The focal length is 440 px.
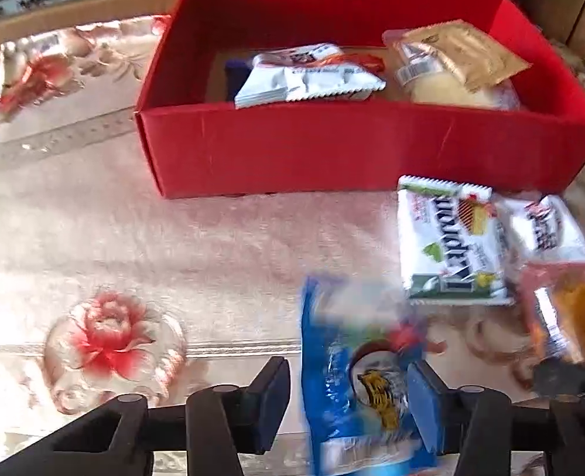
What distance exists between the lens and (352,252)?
245 mm

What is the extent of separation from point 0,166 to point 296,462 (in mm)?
298

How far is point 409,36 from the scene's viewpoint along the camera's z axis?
27.8cm

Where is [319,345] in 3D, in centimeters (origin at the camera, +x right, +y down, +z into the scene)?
(0.9, 3.5, 14.1)

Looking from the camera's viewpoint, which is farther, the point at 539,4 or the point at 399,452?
the point at 539,4

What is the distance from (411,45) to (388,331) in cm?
23.6

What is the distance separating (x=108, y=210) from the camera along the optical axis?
0.26 metres

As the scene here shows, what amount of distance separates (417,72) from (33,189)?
0.28 metres

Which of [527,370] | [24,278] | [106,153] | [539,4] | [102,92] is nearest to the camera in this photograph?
[527,370]

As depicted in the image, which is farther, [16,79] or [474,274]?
[16,79]

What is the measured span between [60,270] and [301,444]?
0.551 feet

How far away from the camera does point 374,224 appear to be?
0.841 ft

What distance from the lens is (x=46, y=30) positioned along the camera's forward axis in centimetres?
36.0

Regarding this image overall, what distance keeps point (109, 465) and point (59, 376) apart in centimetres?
16.3

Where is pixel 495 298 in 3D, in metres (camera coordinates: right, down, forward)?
(0.108, 0.031, 0.215)

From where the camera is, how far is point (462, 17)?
0.34 meters

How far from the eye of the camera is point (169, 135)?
0.22 meters

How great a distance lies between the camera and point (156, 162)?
23.7 centimetres

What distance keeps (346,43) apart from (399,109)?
0.18 metres

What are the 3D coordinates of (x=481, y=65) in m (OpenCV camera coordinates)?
(0.115, -0.111, 0.242)

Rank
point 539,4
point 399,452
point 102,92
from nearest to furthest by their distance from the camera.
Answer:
point 399,452 < point 102,92 < point 539,4

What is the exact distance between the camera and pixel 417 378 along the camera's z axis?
0.12 m

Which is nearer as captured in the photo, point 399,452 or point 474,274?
point 399,452
